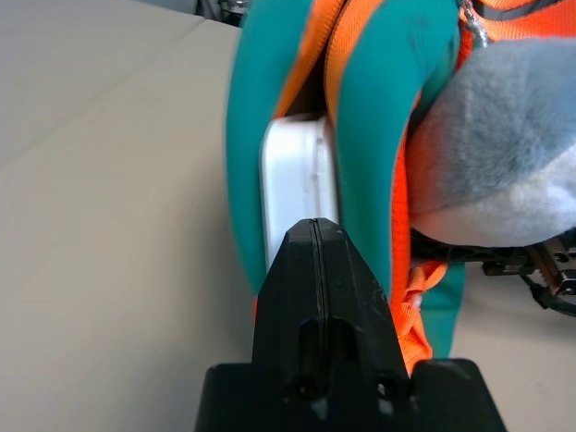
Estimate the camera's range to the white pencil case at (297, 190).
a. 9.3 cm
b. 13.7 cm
b

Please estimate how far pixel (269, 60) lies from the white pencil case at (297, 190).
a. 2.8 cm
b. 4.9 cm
b

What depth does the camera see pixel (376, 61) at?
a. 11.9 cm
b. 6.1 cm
a

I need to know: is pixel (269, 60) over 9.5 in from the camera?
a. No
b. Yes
a

